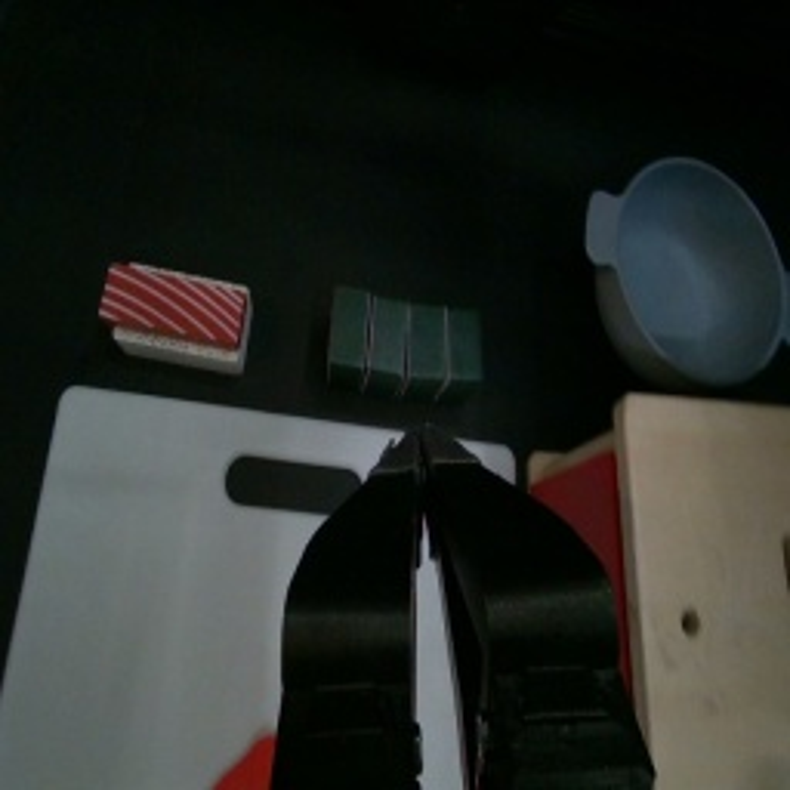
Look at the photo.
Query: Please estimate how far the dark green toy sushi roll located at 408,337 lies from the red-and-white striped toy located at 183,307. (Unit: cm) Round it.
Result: 13 centimetres
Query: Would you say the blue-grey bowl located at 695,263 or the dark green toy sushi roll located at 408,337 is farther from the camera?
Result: the blue-grey bowl
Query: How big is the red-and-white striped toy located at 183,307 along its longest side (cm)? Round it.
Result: 8 centimetres
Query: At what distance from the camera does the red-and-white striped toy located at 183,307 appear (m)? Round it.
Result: 0.27 metres
